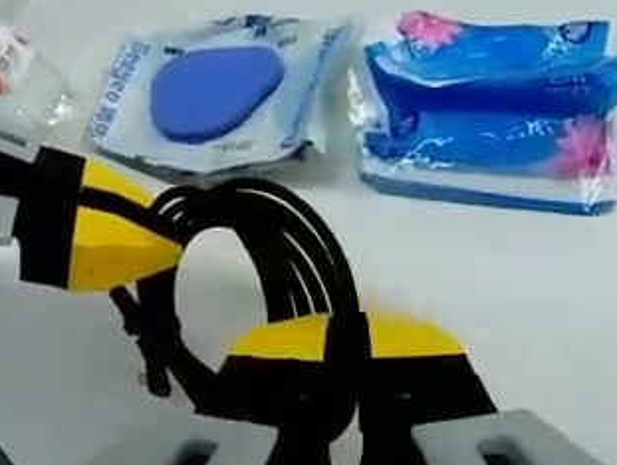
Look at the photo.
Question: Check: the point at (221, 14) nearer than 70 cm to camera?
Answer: Yes.

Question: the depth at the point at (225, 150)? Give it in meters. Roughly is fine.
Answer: 0.24 m.

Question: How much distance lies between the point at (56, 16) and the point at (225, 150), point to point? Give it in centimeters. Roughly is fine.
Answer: 47 cm.

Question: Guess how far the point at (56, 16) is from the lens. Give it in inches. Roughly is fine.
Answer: 19 in.

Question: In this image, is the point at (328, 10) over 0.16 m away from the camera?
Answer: Yes.

